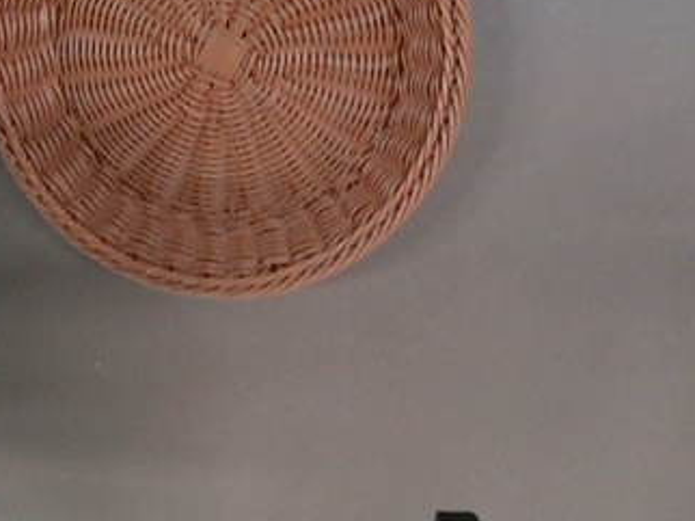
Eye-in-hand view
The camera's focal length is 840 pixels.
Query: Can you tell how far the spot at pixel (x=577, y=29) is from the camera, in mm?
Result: 530mm
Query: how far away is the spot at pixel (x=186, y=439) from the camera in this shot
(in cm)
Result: 63.0cm
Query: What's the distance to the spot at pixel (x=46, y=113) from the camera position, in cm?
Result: 51.9cm
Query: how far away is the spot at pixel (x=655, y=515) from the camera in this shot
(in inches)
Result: 25.5in
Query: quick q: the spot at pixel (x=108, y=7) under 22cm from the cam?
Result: No
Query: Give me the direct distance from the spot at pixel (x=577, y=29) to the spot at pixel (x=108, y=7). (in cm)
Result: 29.0cm
